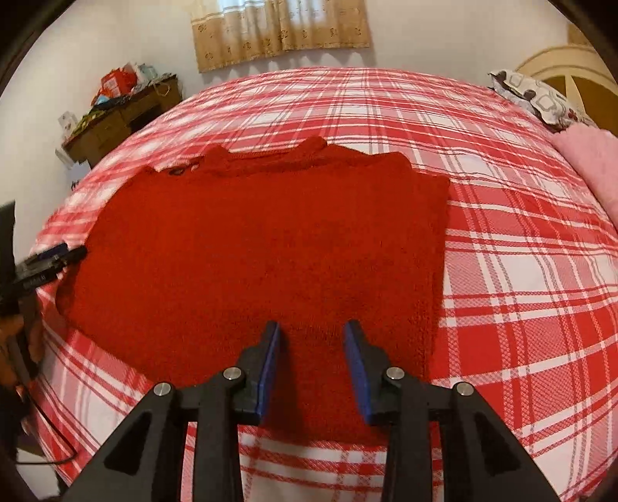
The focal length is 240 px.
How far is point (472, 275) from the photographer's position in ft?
0.43

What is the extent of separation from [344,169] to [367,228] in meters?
0.08

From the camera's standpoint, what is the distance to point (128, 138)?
22.79 inches

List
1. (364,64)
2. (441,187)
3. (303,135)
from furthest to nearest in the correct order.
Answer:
(364,64)
(303,135)
(441,187)

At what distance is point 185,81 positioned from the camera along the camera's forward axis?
63.37 inches

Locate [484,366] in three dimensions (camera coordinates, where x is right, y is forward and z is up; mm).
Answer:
(97, 92, -62)

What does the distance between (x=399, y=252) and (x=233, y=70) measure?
2243 mm

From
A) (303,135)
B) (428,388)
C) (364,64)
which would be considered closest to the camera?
(428,388)

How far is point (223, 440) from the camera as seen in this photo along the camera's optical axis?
0.144ft

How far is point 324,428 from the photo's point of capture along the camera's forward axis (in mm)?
88

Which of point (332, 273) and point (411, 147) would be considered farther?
point (411, 147)

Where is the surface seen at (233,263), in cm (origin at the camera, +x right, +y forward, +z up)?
(-5.1, 15.3, -0.8)

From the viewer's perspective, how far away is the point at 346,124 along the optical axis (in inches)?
11.98

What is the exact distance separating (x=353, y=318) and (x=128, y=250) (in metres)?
0.21

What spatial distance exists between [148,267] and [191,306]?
6.7cm

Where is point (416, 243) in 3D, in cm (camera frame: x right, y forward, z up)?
(7.0, 14.3, 0.6)

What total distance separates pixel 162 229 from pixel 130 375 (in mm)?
132

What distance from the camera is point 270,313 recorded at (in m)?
0.13

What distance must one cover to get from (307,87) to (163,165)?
439 millimetres

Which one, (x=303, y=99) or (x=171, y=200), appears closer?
(x=171, y=200)

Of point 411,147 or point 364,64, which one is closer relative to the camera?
point 411,147

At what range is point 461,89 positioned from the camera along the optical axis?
54.4cm

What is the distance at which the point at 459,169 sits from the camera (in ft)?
0.69
